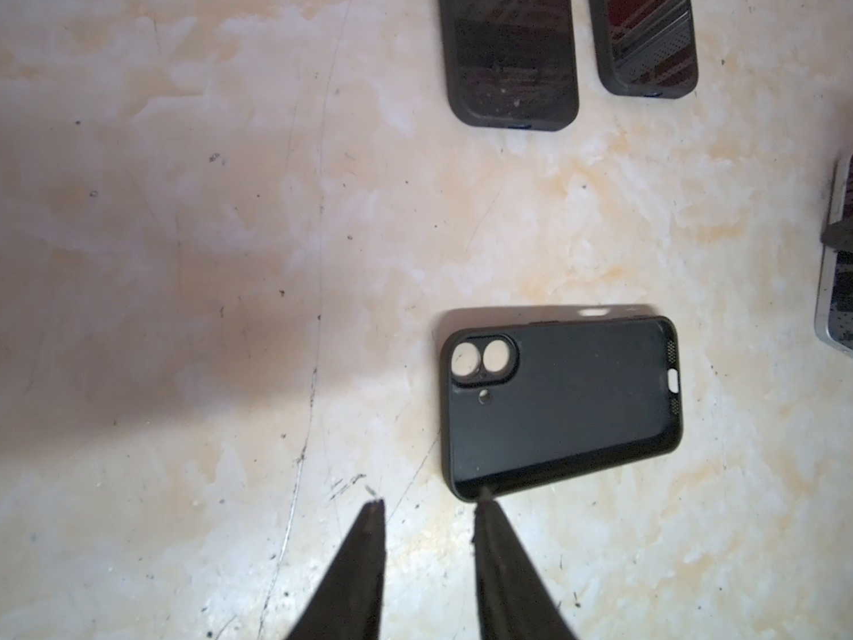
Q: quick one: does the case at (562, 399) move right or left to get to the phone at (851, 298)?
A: Right
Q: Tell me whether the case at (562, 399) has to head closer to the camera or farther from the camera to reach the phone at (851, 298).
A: Farther
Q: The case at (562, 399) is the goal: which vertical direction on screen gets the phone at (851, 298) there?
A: Down
